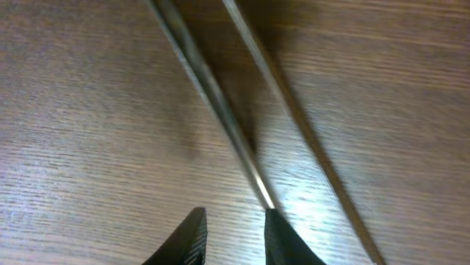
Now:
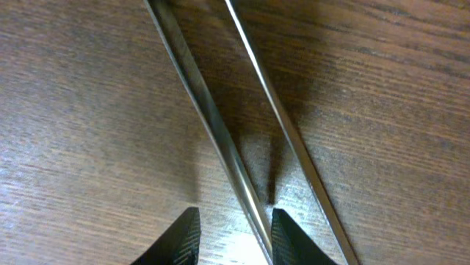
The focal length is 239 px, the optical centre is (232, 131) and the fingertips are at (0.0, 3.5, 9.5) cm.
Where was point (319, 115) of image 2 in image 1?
[300, 39]
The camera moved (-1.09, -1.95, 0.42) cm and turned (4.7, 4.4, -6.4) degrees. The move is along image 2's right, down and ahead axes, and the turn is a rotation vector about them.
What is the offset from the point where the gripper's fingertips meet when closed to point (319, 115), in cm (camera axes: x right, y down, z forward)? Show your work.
In image 1: (300, 39)
Lens distortion: small
Without the rotation = (300, 39) rotated by (-4.7, -4.4, 6.4) degrees = (287, 69)
Parallax in y = 69 - 115 = -46 px
Pixels from centre = 69 - 131 = -62 px
Depth = (focal length * move down - pixels from centre * move ahead) / parallax = (239 * (-1.95) - (-62) * 0.42) / (-46) = (-466.05 - (-26.04)) / (-46) = -440.01 / (-46) = 9.6 cm
Right of the camera = (x - centre x) * depth / focal length = (319 - 232) * 9.6 / 239 = 3.5 cm
Down from the camera = (y - centre y) * depth / focal length = (115 - 131) * 9.6 / 239 = -0.6 cm
From the fingertips = (right, down, depth) - fingertips = (3.5, -0.6, 9.6) - (0.0, 3.5, 9.5) = (3.5, -4.1, 0.1) cm
Between the fingers? no
